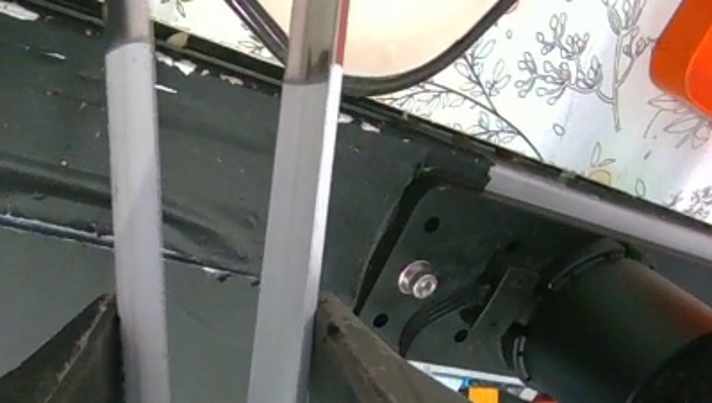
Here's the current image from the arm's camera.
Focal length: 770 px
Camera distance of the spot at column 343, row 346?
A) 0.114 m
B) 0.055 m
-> A
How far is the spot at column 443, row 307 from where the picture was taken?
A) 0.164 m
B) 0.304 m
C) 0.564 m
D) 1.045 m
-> B
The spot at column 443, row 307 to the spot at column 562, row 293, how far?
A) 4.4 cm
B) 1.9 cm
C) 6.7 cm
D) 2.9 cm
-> A
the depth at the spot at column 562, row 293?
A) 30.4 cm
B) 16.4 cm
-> A
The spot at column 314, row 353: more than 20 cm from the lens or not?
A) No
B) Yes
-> A
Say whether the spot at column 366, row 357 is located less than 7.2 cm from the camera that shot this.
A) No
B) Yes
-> A
